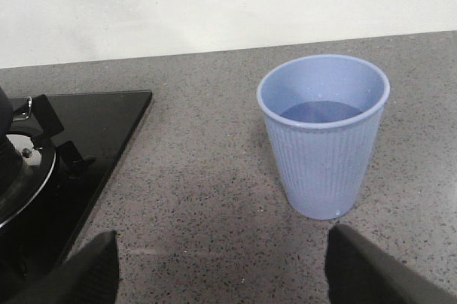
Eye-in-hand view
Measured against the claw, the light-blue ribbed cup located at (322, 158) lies right.
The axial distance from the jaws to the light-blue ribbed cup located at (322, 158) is 0.117 m.
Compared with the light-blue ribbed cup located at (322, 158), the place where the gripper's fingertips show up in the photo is lower.
